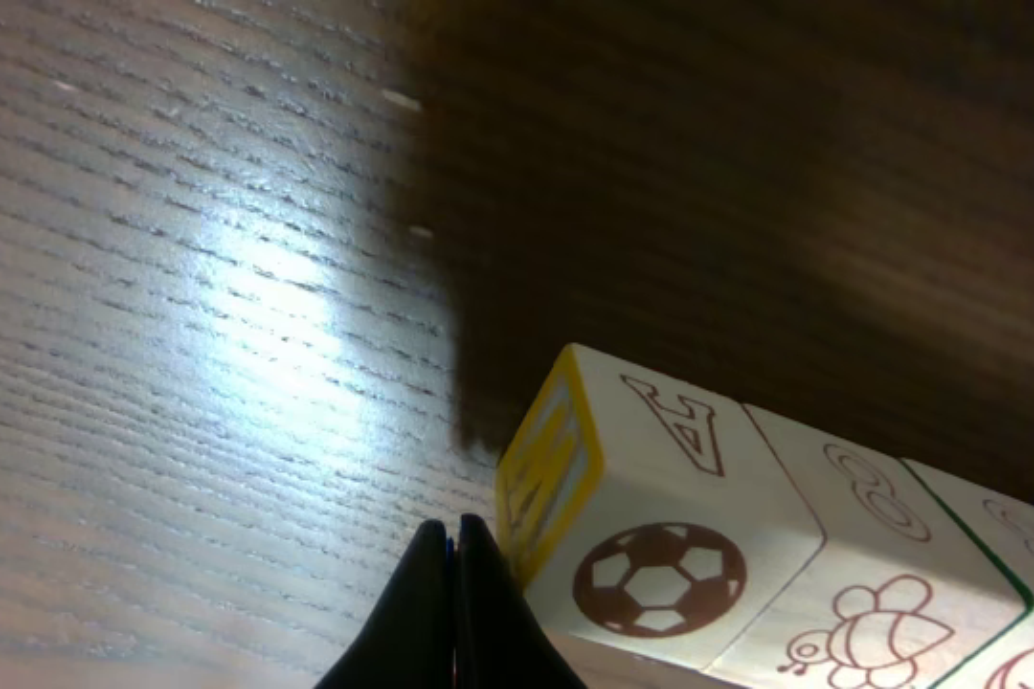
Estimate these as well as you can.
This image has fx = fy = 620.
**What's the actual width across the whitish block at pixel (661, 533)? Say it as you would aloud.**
four centimetres

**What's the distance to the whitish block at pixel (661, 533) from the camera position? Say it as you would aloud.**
seven centimetres

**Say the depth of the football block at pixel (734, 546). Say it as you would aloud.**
seven centimetres

